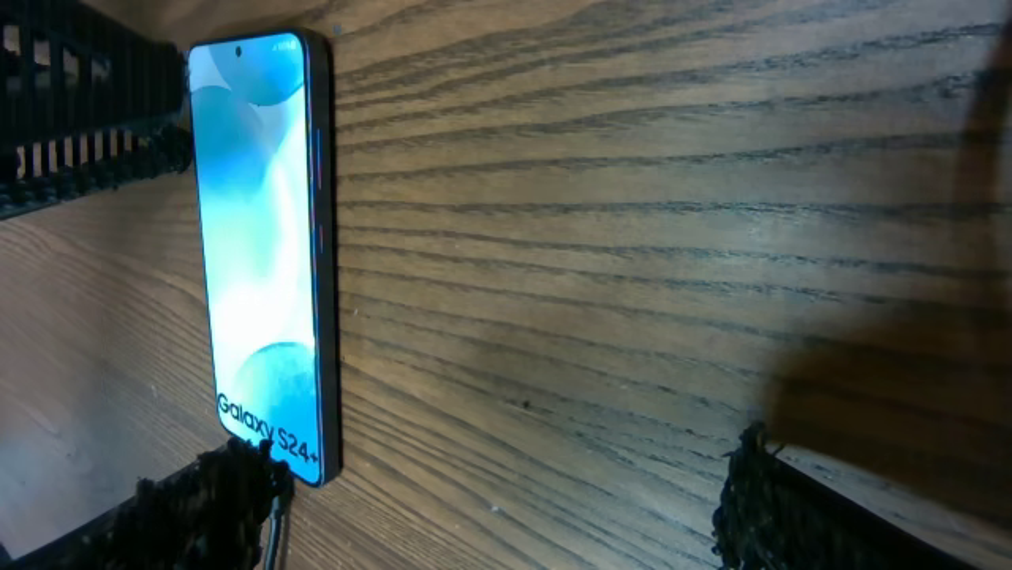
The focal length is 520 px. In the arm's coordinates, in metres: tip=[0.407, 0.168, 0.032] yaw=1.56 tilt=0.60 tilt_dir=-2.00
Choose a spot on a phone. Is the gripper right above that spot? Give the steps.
Phone: at (261, 108)
Spot straight below the gripper: (588, 395)
Gap right in the image ~ -0.114 m
Gap up in the image ~ 0.077 m
Image right, in the arm's axes = (cos(yaw), sin(yaw)) = (cos(1.56), sin(1.56)) = (0.011, 1.000)
Image up, in the arm's axes = (-sin(yaw), cos(yaw)) = (-1.000, 0.011)
Move = gap right * image right + gap up * image up = -0.114 * (0.011, 1.000) + 0.077 * (-1.000, 0.011) = (-0.078, -0.113) m
New position = tip + move = (0.407, 0.168) + (-0.078, -0.113) = (0.329, 0.055) m
Distance to move = sqrt((-0.078)**2 + (-0.113)**2) = 0.137 m
Lined up (within 0.02 m)? 0.137 >= 0.02, so no
